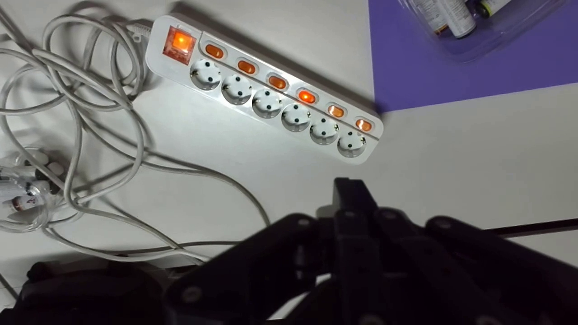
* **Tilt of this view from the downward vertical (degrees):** 28°
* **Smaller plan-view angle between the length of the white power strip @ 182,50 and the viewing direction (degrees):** 68°
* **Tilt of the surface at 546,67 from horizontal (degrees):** 1°
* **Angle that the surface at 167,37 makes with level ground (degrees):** 4°
